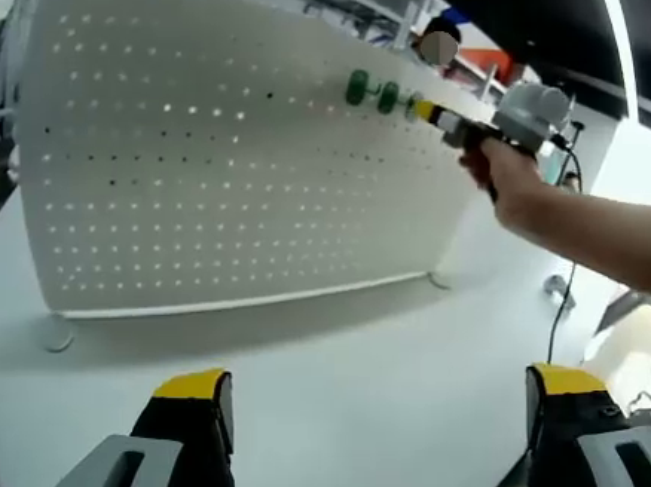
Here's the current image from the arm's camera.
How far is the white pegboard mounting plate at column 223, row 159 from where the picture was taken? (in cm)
Approx. 31.4 centimetres.

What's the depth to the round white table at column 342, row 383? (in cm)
Approx. 36.1 centimetres.

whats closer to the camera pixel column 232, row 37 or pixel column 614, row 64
Pixel column 232, row 37.

